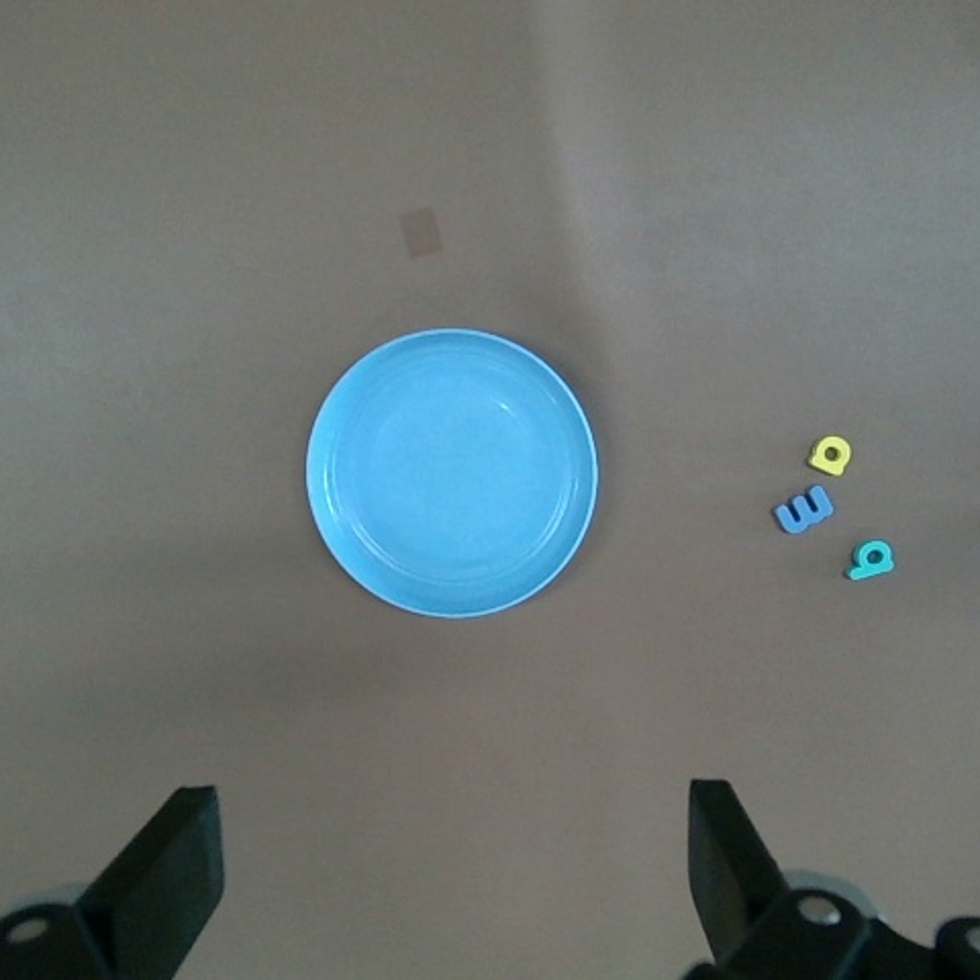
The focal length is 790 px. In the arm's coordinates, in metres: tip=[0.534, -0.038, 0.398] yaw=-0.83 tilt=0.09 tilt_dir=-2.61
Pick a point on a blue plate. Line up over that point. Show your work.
Blue plate: pixel (452, 474)
Spot straight below the gripper: (504, 489)
Offset right in the picture ≈ -0.036 m
Offset up in the picture ≈ 0.011 m
Picture right, in the arm's axes = (cos(yaw), sin(yaw)) = (cos(-0.83), sin(-0.83)) = (0.675, -0.738)
Picture up, in the arm's axes = (-sin(yaw), cos(yaw)) = (0.738, 0.675)
Move = offset right * picture right + offset up * picture up = -0.036 * (0.675, -0.738) + 0.011 * (0.738, 0.675) = (-0.016, 0.034) m
Target = tip + move = (0.534, -0.038) + (-0.016, 0.034) = (0.518, -0.004) m
Length of the move = sqrt((-0.016)^2 + 0.034^2) = 0.038 m
Already lined up (within 0.02 m)? 0.038 >= 0.02, so no
